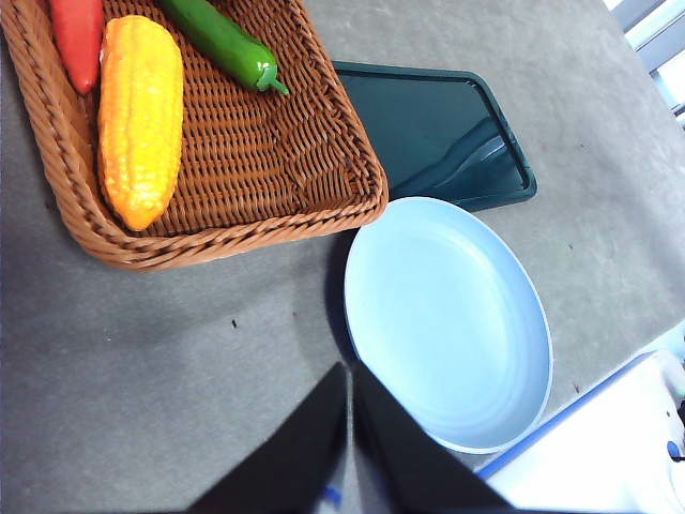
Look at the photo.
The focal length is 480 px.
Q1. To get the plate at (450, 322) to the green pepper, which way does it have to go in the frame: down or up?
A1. Up

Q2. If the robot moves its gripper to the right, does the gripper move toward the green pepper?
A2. No

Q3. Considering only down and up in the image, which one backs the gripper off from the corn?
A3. Down

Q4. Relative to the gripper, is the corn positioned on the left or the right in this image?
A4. Left

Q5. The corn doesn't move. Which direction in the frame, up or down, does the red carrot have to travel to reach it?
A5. Down

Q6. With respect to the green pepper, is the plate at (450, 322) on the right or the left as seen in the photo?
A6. Right

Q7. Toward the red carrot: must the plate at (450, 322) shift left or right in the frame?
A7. Left

